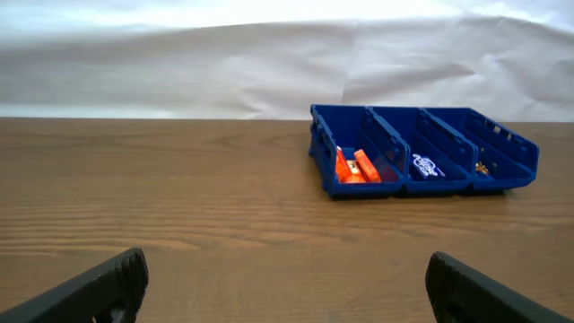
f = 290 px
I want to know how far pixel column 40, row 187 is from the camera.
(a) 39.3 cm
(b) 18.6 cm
(a)
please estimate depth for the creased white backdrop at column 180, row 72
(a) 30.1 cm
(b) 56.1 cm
(b)
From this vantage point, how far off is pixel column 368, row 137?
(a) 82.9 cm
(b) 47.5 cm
(b)
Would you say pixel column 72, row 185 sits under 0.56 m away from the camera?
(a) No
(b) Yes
(b)
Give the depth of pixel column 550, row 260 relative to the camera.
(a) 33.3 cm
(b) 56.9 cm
(a)
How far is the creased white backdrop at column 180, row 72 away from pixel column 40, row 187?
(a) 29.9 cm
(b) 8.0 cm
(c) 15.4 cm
(a)
